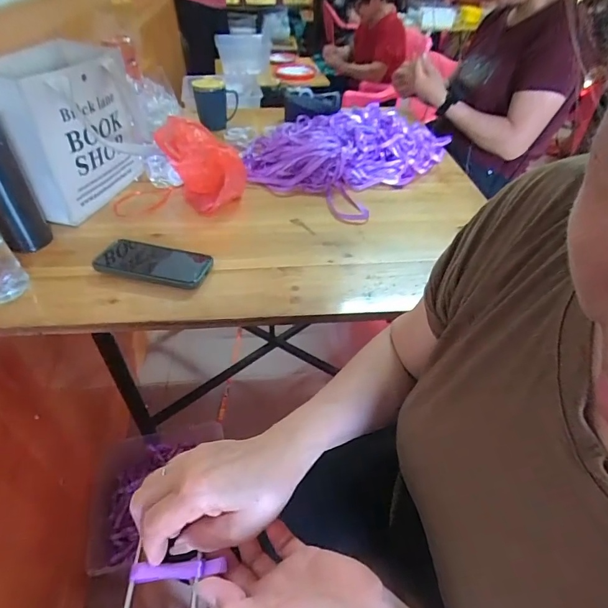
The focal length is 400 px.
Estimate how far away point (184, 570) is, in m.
0.303
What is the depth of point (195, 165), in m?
0.671
